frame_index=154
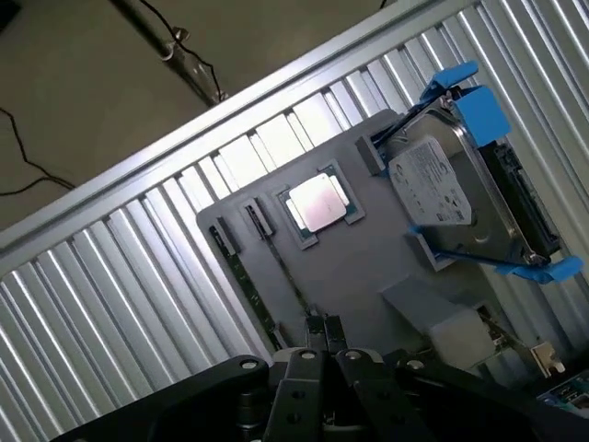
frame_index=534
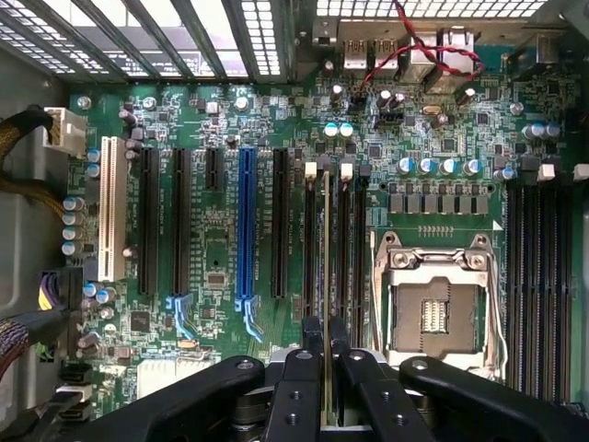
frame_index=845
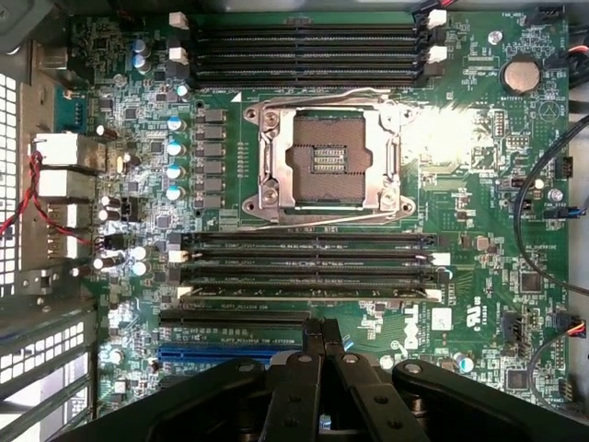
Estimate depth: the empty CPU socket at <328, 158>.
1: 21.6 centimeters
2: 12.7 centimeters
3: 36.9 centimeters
1
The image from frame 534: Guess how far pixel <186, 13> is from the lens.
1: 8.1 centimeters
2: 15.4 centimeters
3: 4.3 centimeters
2
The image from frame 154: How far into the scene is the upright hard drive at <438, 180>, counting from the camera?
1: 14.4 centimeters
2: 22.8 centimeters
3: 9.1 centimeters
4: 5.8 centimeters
2
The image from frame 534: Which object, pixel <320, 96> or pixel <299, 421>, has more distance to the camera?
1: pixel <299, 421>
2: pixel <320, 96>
2
